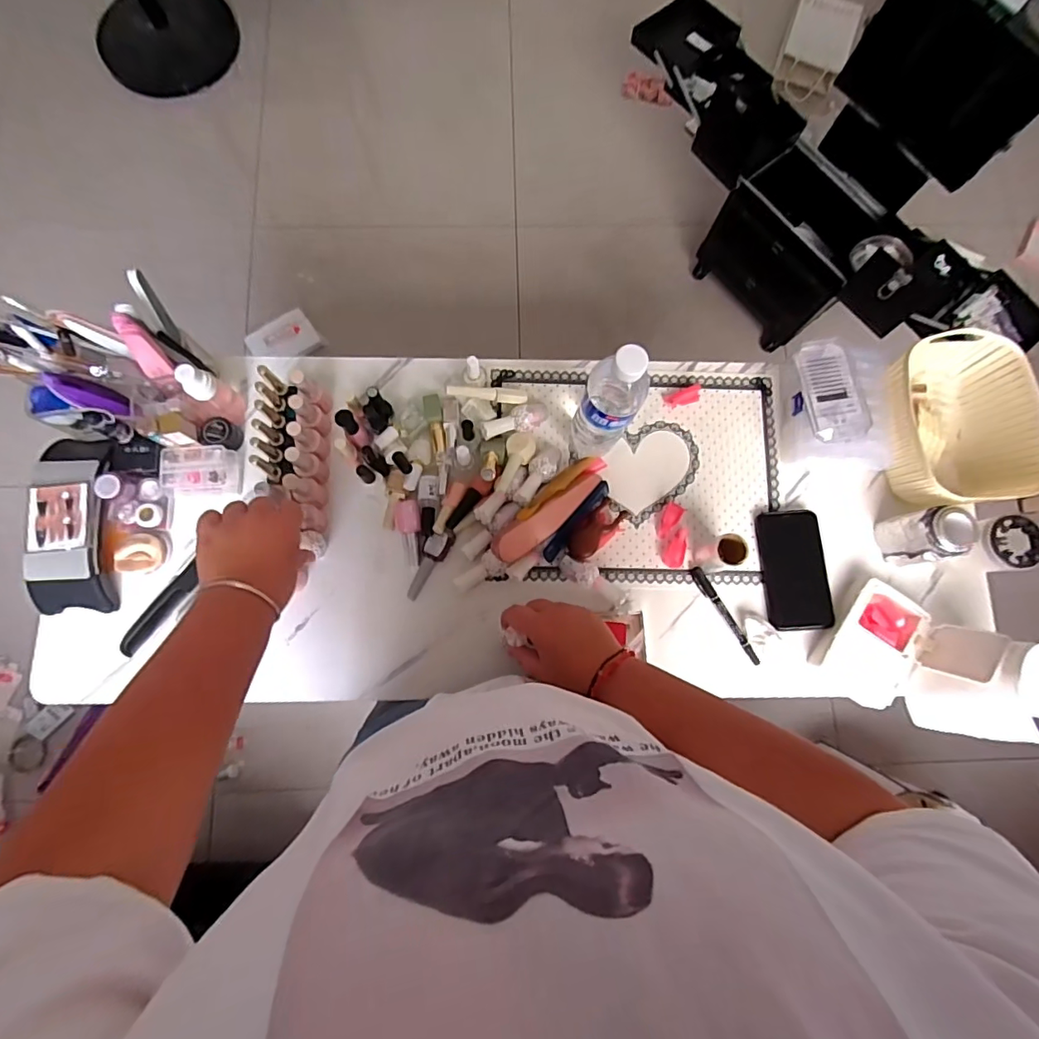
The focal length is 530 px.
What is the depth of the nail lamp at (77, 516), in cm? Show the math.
Opposite edges: (65, 438), (72, 608)
True size ≈ 20.2 cm
Size in pixels = √((72 − 65)² + (608 − 438)²) = 170 px
Distance from the camera = focal length × true size ÷ size in pixels = 530 × 20.2 ÷ 170 = 63.0 cm
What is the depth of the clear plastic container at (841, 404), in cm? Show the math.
Opposite edges: (834, 338), (834, 458)
True size ≈ 15.7 cm
Size in pixels = 458 − 338 = 120 px
Distance from the camera = focal length × true size ÷ size in pixels = 530 × 15.7 ÷ 120 = 69.3 cm
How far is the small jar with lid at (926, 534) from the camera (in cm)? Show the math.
Opposite edges: (875, 541), (977, 525)
True size ≈ 12.9 cm
Size in pixels = √((977 − 875)² + (541 − 525)²) = 103 px
Distance from the camera = focal length × true size ÷ size in pixels = 530 × 12.9 ÷ 103 = 66.4 cm
